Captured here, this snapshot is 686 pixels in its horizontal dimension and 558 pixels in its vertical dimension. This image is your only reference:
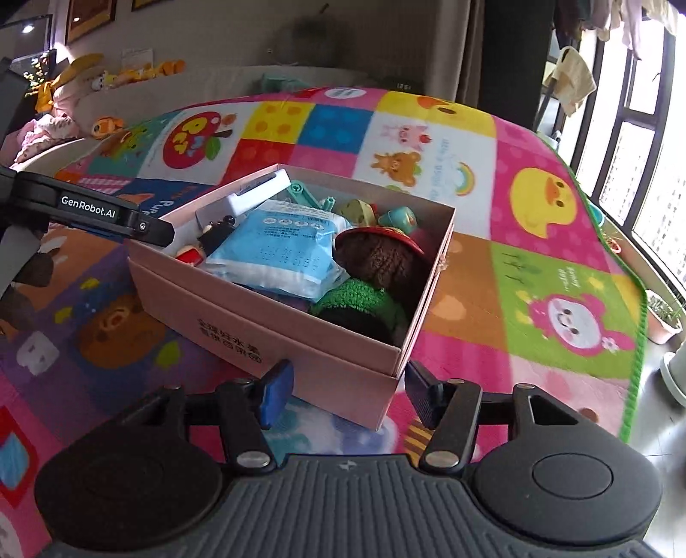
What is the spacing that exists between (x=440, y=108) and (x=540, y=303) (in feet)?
1.20

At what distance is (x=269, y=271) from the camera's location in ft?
0.61

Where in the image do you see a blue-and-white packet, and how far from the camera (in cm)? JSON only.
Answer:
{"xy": [283, 249], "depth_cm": 19.6}

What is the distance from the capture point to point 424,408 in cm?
10.5

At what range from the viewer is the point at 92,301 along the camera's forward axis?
21.7cm

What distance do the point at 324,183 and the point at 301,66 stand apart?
1.04m

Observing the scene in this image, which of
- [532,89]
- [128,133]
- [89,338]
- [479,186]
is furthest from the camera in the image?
[532,89]

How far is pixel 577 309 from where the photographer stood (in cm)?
28.4

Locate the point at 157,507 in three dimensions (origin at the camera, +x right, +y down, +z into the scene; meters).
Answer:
(-0.032, 0.037, 0.037)

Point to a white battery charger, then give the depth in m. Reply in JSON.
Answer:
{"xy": [257, 193], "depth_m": 0.248}

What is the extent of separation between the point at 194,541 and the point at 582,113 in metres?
3.99

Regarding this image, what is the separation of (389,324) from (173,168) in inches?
18.93

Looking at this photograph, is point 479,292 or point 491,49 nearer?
point 479,292

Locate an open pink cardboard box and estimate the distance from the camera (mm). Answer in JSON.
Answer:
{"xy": [300, 344], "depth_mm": 138}

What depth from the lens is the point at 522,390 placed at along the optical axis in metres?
0.08

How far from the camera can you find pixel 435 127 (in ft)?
1.43

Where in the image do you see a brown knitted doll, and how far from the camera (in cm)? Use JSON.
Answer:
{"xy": [382, 258], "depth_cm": 20.5}

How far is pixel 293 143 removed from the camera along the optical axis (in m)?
0.45

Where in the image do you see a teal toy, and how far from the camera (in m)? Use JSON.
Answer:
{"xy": [403, 219], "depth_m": 0.273}

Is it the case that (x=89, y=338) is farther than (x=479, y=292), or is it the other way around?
(x=479, y=292)

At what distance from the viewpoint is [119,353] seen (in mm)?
184

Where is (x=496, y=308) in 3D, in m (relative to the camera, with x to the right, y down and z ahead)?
(0.139, 0.017, 0.275)
